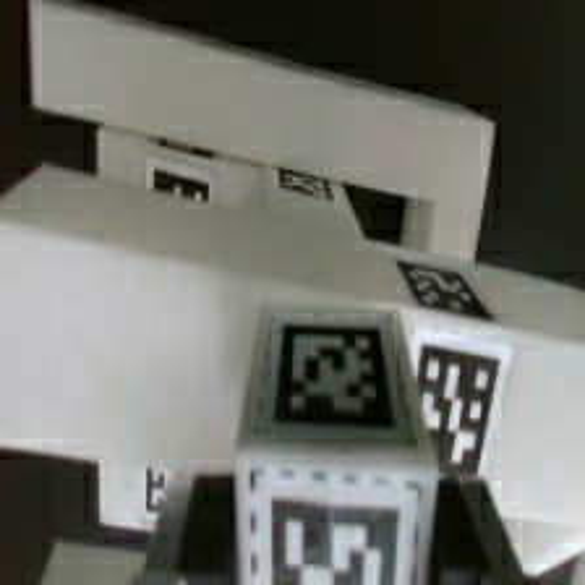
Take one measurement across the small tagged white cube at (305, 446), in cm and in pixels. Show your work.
True span ≈ 3.0 cm
Edges: (238, 446), (429, 446)
Apparent span = 429 - 238 = 191 px
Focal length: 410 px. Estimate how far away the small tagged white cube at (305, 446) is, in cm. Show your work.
Distance = focal length · true span / apparent span = 410 · 3.0 / 191 = 6.4 cm
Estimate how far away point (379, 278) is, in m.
0.109
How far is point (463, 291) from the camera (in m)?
0.115
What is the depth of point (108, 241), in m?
0.090
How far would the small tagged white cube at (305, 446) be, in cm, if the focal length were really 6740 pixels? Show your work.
Distance = focal length · true span / apparent span = 6740 · 3.0 / 191 = 105.9 cm
